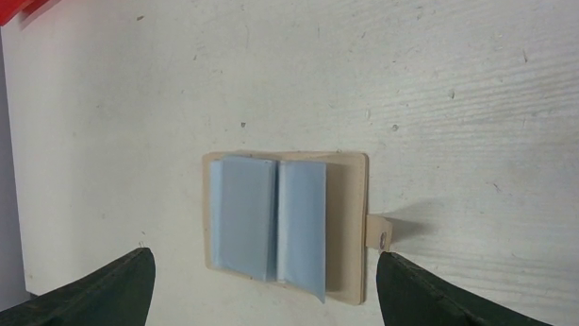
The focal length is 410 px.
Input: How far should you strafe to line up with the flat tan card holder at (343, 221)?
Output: 5.3 cm right
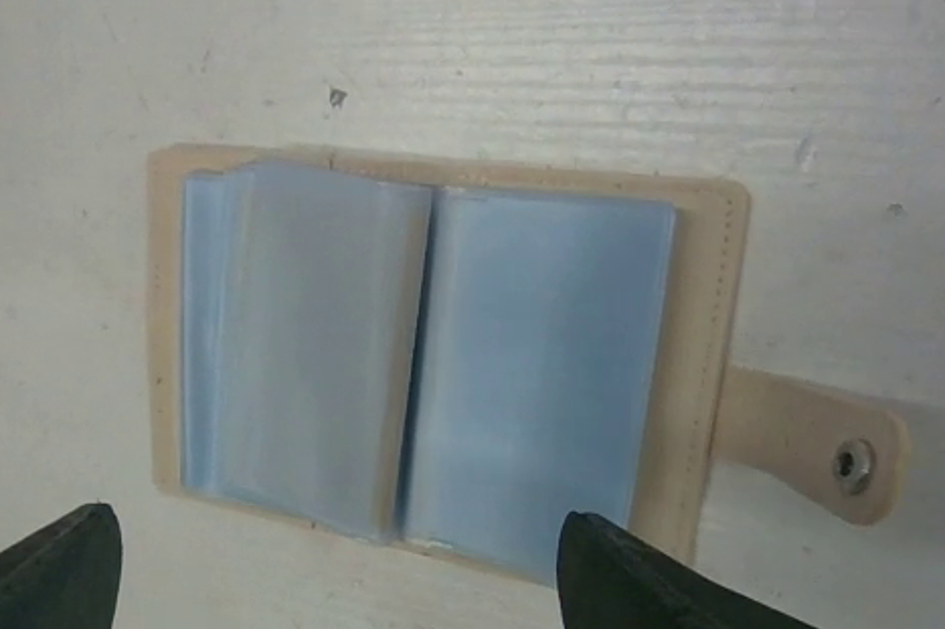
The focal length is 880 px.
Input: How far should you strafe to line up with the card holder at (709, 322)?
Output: 8.4 cm right
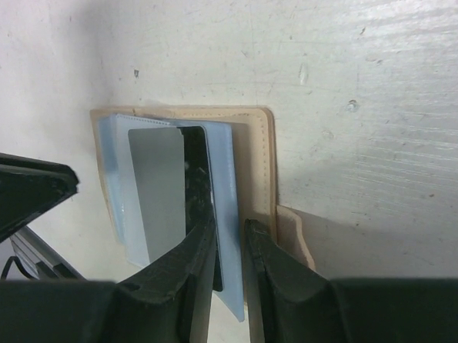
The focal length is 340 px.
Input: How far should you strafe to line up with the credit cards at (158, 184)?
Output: 4.1 cm left
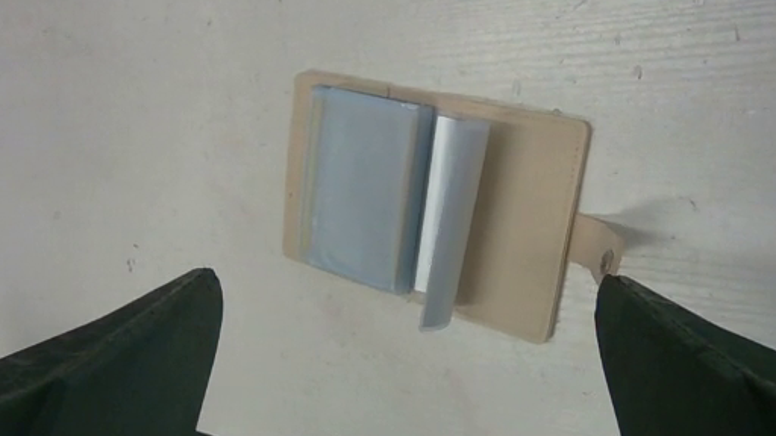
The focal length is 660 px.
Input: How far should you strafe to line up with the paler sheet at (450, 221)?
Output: 1.8 cm right
